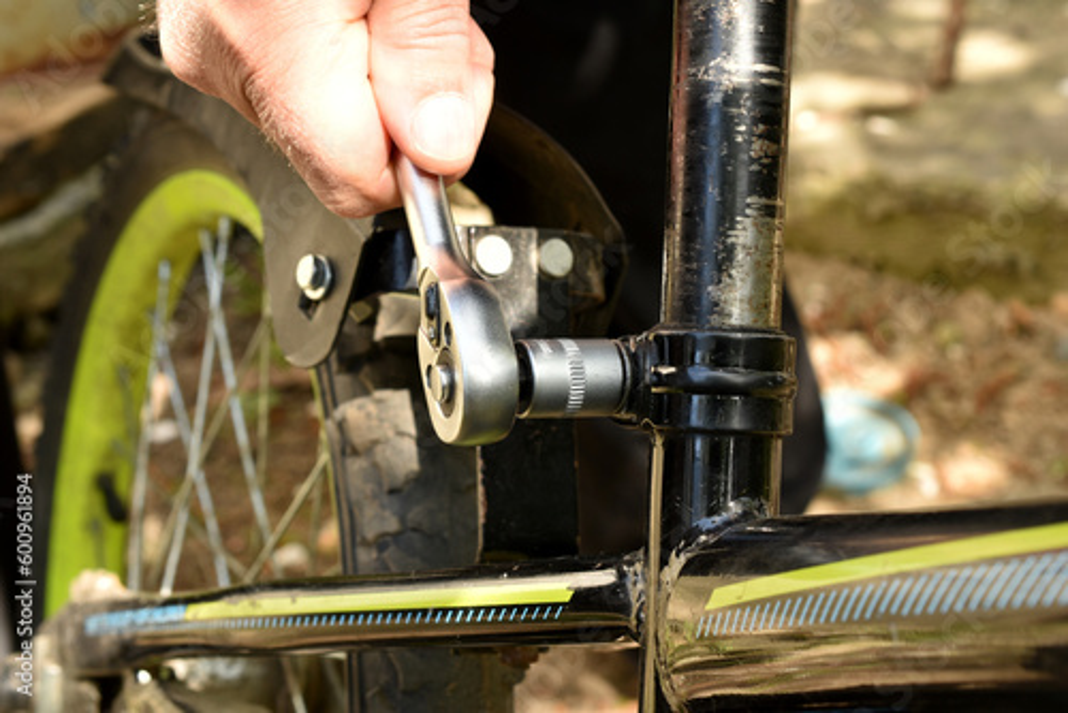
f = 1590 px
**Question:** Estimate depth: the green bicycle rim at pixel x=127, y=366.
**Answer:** Approximately 87.4 centimeters

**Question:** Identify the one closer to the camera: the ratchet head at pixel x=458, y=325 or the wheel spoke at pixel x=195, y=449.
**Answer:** The ratchet head

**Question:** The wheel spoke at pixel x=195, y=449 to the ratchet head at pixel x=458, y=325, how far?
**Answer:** Approximately 42.8 centimeters

